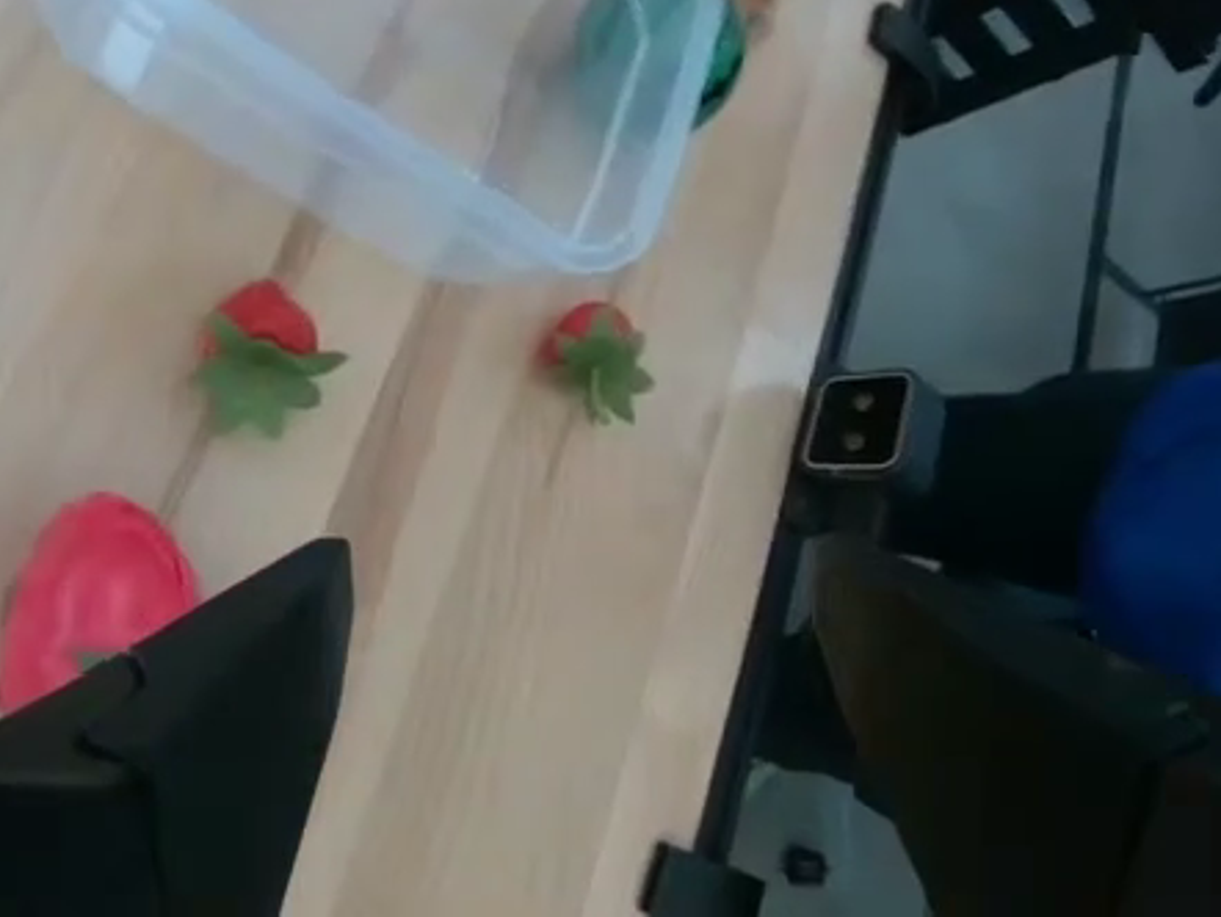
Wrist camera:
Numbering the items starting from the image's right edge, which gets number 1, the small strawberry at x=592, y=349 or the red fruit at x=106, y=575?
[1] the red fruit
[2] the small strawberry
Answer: 2
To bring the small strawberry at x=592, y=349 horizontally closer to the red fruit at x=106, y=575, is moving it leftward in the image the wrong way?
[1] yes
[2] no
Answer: 2
